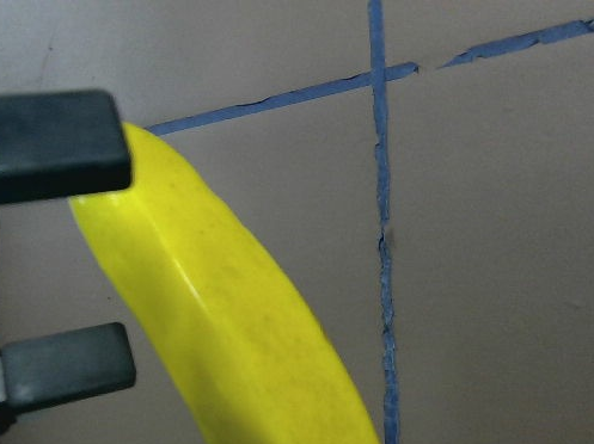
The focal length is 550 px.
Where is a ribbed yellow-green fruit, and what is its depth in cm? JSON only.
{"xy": [261, 376], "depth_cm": 12.0}
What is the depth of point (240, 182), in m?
0.424
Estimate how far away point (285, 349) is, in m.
0.125
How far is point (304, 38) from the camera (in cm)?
41.2
